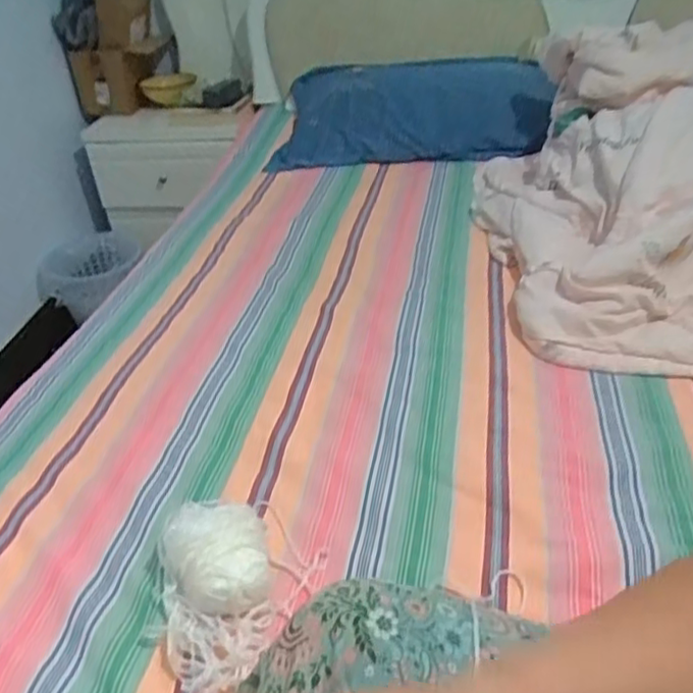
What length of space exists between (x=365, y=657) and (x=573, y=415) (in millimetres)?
503

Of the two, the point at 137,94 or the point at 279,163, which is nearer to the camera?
the point at 279,163

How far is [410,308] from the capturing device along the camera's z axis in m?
1.029

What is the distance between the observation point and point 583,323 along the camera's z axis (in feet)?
2.972

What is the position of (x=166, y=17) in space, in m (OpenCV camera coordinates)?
(-0.529, -0.967, 1.990)

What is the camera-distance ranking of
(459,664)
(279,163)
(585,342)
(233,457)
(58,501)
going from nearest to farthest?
1. (459,664)
2. (58,501)
3. (233,457)
4. (585,342)
5. (279,163)

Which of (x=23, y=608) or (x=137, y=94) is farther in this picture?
(x=137, y=94)

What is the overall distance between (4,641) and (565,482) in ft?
1.836

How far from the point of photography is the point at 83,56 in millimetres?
1845

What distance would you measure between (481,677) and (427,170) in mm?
1403

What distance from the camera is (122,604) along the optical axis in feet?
2.071

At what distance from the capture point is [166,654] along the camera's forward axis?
1.942 feet

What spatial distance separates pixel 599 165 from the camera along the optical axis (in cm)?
107.5

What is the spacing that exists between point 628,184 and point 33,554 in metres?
0.924

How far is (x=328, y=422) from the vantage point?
83.7 centimetres

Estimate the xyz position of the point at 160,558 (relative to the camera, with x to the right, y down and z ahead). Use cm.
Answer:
(-17.7, 20.2, 64.4)

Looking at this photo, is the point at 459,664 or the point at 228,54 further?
the point at 228,54

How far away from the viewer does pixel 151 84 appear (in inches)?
75.64

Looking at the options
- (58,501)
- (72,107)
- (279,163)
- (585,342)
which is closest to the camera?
(58,501)

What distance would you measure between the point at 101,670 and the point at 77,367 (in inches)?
18.73

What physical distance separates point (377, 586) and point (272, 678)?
8.6 cm

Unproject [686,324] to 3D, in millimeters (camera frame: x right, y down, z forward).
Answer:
(463, -30, 923)

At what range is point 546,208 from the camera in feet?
3.685
